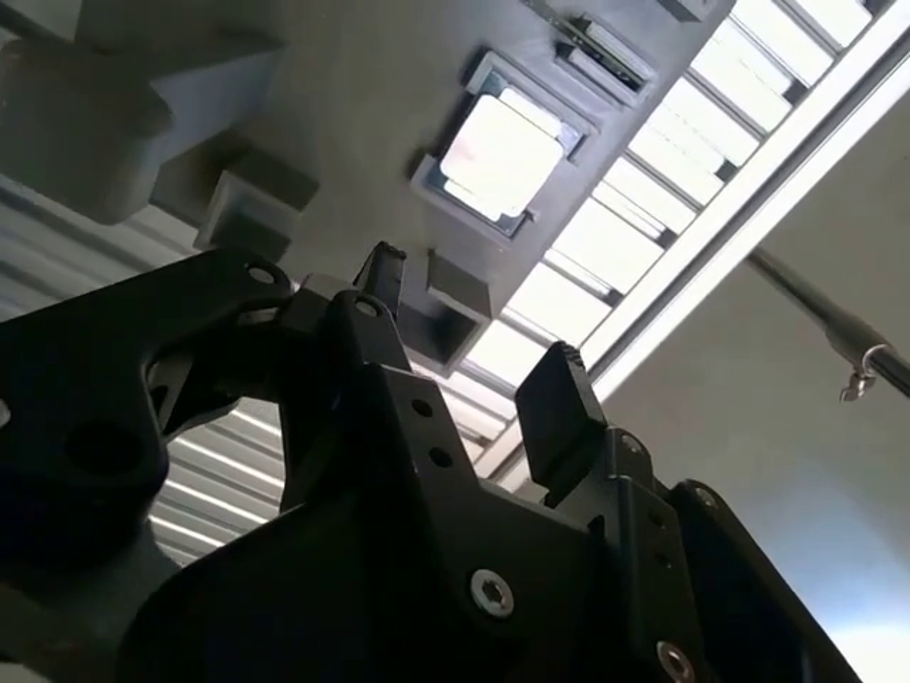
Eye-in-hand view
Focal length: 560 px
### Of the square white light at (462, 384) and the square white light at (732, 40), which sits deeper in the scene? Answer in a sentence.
I think the square white light at (462, 384).

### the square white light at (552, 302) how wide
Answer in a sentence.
It's about 29 mm across.

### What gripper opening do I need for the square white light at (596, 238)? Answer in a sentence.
I'd put it at 28 mm.

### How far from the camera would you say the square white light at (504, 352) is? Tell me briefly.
314 mm from the camera.

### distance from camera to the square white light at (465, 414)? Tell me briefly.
335 mm.

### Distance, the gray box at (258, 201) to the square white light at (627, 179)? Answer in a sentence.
They're about 172 mm apart.

